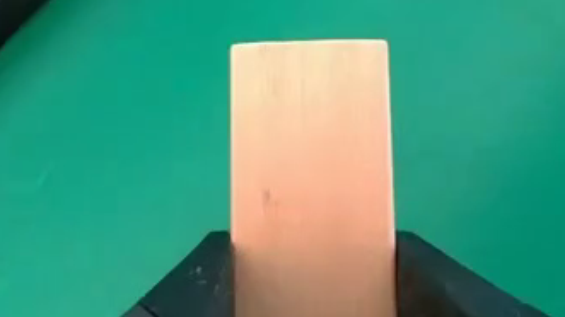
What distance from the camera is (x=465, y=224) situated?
0.174m

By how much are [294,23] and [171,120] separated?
0.054 metres

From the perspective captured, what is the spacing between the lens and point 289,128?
0.104 metres

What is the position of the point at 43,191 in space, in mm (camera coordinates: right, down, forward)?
(-80, 11, 180)

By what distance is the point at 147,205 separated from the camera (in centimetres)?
17.8

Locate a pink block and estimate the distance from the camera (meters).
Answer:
(309,208), 0.102 meters

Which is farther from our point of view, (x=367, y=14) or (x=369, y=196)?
(x=367, y=14)

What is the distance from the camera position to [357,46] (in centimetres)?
10.5

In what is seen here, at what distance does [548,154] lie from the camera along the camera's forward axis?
17.9 centimetres

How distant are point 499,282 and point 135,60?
13.9 centimetres

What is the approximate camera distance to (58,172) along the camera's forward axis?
18.2 centimetres

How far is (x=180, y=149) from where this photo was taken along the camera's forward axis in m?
0.183

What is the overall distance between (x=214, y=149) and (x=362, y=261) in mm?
93

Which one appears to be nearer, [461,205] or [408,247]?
[408,247]

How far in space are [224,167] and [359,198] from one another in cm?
8.6

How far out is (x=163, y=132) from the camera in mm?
185

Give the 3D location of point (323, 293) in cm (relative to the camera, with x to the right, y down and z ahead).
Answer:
(0.7, 2.4, 9.9)
